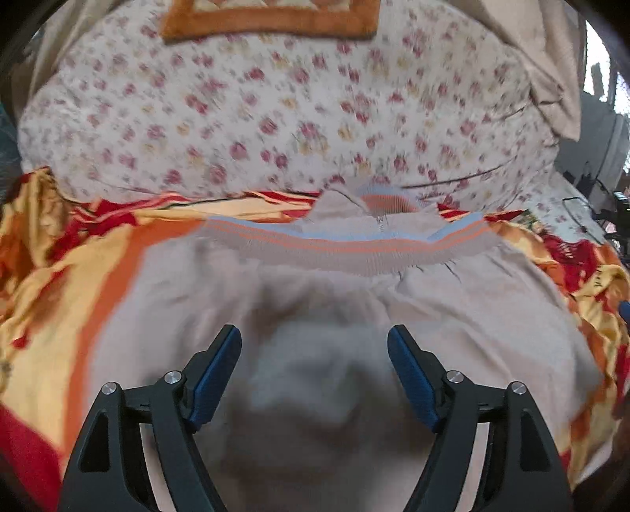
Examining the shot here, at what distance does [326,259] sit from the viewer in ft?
0.683

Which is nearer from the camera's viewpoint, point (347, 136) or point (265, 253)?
point (265, 253)

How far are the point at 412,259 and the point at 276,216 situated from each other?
0.190m

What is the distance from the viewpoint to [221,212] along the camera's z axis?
0.319 metres

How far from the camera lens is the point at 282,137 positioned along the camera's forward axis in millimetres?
332

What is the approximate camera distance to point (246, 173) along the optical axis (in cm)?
34.1

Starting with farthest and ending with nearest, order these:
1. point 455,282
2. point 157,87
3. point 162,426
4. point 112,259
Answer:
point 157,87, point 112,259, point 455,282, point 162,426

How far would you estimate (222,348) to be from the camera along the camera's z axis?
0.091 m

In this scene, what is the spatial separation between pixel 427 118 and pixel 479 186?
17.7 cm

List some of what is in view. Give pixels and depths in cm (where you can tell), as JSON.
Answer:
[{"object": "beige jacket", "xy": [323, 284]}, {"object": "flowered quilt", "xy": [275, 110], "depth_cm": 32.3}, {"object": "orange cushion", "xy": [267, 23]}]

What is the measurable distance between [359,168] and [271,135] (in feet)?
0.484

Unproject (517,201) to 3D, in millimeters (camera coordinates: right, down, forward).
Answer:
(482, -151, 415)

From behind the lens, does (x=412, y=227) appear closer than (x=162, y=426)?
No

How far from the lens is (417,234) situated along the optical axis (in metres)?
0.246

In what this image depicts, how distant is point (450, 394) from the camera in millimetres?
61

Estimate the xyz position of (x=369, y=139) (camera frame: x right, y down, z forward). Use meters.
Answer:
(0.089, -0.203, 0.352)

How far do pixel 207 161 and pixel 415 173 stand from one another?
34.5 cm

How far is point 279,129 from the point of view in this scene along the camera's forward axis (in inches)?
12.95
